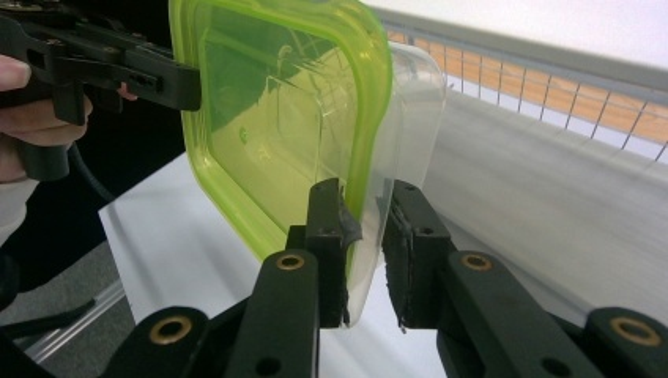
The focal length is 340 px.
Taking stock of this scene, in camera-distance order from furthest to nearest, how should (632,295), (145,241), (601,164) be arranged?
1. (145,241)
2. (601,164)
3. (632,295)

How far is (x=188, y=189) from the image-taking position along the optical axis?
1.583ft

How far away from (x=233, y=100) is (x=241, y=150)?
2.8 centimetres

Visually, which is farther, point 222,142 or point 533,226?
point 533,226

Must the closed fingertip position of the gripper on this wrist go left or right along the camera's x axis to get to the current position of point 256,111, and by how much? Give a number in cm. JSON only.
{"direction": "left", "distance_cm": 4.9}

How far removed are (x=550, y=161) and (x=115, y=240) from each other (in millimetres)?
530

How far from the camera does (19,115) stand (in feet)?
0.652

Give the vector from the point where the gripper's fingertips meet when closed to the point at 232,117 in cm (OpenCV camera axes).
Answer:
(-6.4, -4.6, 7.5)

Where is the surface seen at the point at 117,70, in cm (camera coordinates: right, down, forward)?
(-11.2, -6.1, 17.6)

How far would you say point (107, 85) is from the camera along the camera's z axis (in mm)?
180

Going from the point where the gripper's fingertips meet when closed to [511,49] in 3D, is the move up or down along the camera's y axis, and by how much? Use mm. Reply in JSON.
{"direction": "up", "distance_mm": 75}

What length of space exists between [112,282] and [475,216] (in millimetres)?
1448

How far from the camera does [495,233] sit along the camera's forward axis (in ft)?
1.006

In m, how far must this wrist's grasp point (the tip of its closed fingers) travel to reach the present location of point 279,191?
0.078

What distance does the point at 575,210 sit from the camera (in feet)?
0.974

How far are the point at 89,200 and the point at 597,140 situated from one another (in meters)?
1.382

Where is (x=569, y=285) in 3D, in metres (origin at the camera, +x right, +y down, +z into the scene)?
(0.182, 0.075, 0.261)

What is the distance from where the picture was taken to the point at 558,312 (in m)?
0.265

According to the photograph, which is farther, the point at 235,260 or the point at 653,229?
the point at 235,260

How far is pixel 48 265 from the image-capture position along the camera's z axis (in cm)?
119.9

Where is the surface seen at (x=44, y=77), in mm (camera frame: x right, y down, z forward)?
(-141, -54, 167)

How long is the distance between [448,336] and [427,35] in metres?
0.186

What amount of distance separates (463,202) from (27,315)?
169.6cm

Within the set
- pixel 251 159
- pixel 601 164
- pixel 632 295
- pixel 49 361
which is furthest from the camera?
pixel 49 361

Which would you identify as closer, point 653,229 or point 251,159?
point 251,159

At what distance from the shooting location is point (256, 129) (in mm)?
182

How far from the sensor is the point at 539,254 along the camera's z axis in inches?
11.14
